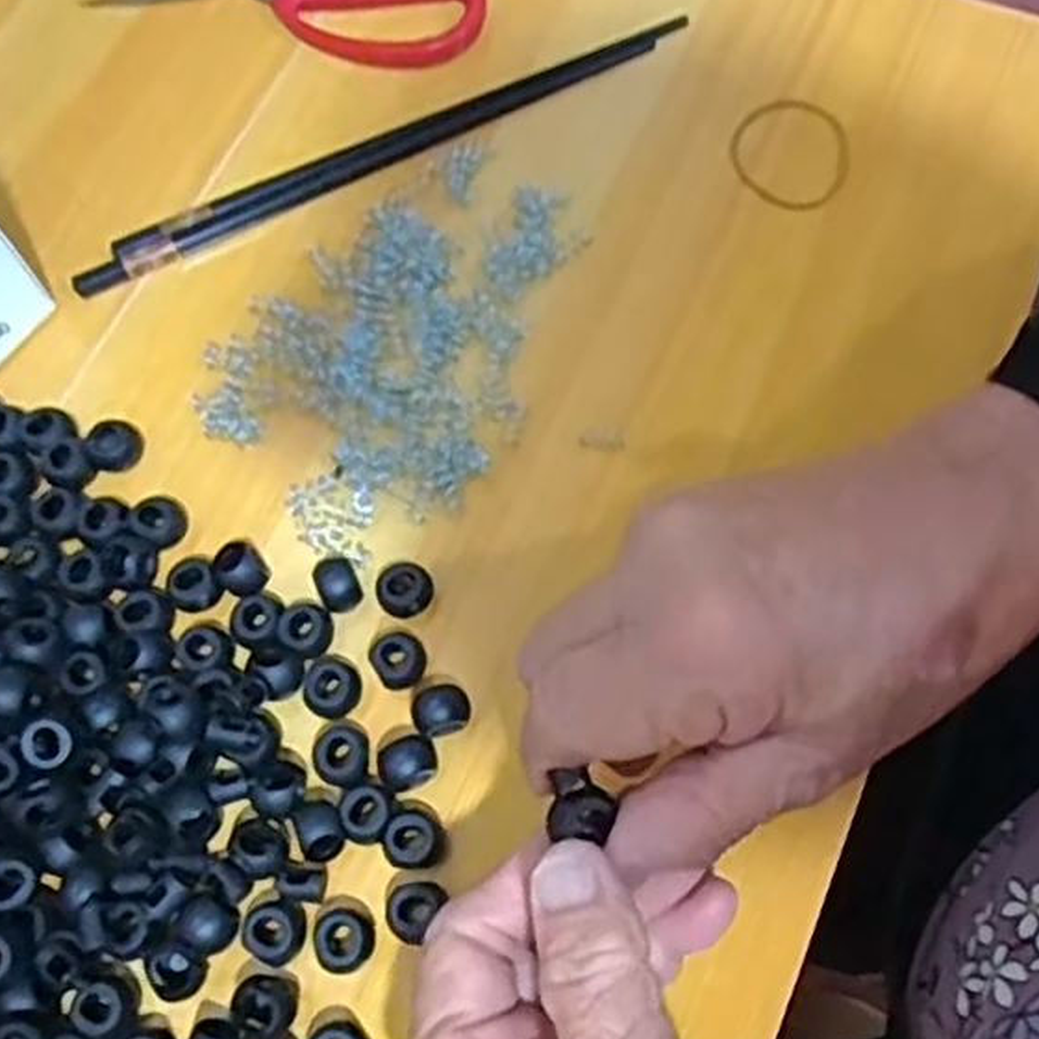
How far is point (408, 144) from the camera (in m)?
0.41
